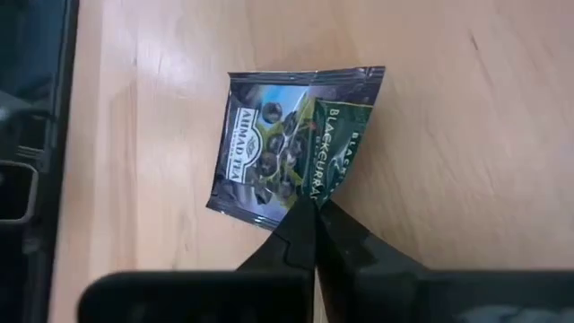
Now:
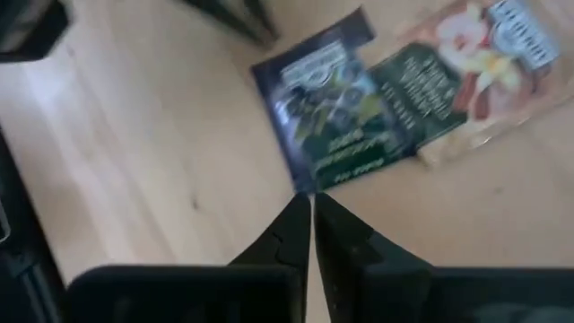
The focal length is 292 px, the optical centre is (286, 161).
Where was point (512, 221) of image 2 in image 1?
out of view
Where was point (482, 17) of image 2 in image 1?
out of view
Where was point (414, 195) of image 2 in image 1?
out of view
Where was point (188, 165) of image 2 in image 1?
[177, 215]
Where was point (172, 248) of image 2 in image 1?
hidden
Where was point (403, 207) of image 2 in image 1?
out of view
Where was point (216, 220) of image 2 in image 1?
hidden
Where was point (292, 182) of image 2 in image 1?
hidden
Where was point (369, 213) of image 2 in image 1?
out of view
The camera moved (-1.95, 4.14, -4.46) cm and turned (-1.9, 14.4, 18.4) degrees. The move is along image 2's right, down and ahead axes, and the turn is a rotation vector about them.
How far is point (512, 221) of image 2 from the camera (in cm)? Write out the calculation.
Same point in image 1: out of view, so can't triangulate
Estimated depth: about 12.4 cm
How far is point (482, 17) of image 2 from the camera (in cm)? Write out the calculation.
Same point in image 1: out of view, so can't triangulate
Estimated depth: about 12.9 cm
